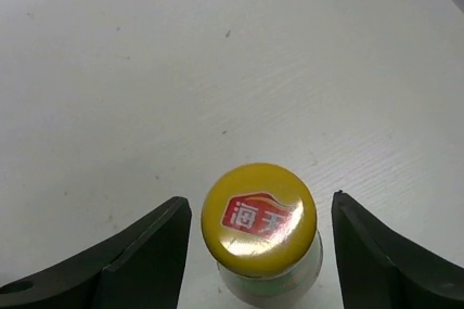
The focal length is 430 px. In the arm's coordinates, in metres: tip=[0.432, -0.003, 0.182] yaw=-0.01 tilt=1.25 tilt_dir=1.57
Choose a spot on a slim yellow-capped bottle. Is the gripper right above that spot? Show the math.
Slim yellow-capped bottle: at (258, 219)
Spot straight below the gripper: (259, 205)
Gap right in the picture ≈ 0.002 m
Gap up in the picture ≈ -0.011 m
Picture right, in the arm's axes = (cos(yaw), sin(yaw)) = (cos(-0.01), sin(-0.01)) = (1.000, -0.010)
Picture up, in the arm's axes = (-sin(yaw), cos(yaw)) = (0.010, 1.000)
Move = gap right × picture right + gap up × picture up = 0.002 × (1.000, -0.010) + (-0.011) × (0.010, 1.000) = (0.002, -0.011) m
Goal = tip + move = (0.432, -0.003) + (0.002, -0.011) = (0.434, -0.014) m
Length of the move = √(0.002² + (-0.011)²) = 0.011 m
Lined up (within 0.02 m)? 0.011 < 0.02, so yes
